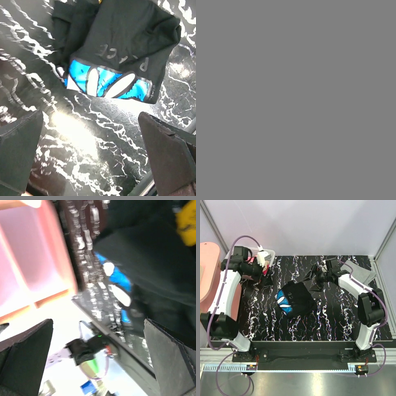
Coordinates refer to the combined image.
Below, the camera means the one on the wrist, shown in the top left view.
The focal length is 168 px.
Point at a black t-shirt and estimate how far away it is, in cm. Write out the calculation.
Location: (126, 28)
Edge pixels: (53, 35), (171, 51)
Apparent size = √((171 − 53)² + (51 − 35)²) = 119 px
Real size ≈ 25.7 cm
Depth = focal length × real size / apparent size = 168 × 25.7 / 119 = 36.3 cm
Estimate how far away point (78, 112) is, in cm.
38.7
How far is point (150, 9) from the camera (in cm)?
34.1
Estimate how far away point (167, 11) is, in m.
0.399
